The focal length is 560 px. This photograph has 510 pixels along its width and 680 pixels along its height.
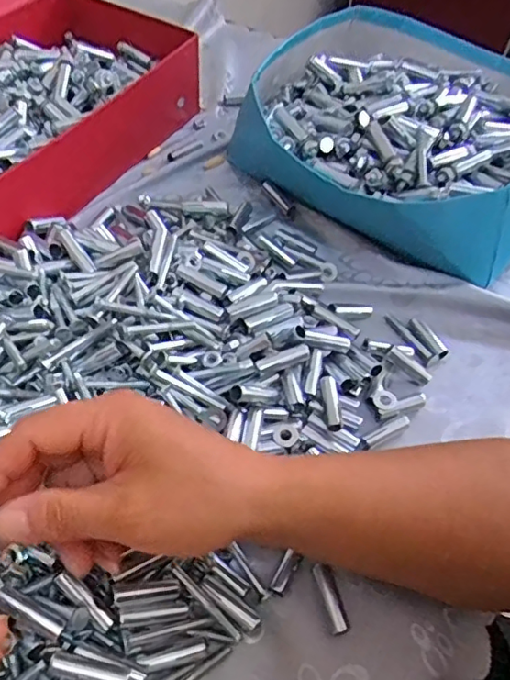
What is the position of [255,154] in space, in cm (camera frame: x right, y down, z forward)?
(-0.1, -16.6, 52.5)

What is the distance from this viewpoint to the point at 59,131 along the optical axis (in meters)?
0.493

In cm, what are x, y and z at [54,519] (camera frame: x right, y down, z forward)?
(-8.7, 7.8, 23.4)

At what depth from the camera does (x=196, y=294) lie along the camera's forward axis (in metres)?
0.419

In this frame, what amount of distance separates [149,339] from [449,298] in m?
0.251

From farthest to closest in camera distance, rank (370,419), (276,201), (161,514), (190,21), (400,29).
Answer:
(190,21) → (400,29) → (276,201) → (370,419) → (161,514)

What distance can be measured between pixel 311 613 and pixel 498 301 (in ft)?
0.962

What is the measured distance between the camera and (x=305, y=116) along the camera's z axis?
1.687ft

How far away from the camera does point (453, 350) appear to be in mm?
453

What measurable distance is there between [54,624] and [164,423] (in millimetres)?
120

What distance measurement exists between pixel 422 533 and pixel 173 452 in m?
0.136

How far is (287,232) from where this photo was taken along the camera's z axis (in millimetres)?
517

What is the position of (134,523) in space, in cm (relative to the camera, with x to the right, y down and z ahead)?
(-5.3, 8.0, 23.5)

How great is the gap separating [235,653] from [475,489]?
0.159 metres

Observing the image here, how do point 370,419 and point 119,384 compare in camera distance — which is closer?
point 119,384

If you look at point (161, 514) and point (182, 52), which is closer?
point (161, 514)

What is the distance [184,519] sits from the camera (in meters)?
0.237

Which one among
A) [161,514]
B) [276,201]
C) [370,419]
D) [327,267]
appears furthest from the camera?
[276,201]

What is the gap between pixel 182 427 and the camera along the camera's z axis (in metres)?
0.265

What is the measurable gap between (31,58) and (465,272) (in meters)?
0.452

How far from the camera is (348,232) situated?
52.3 centimetres

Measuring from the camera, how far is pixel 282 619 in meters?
0.313
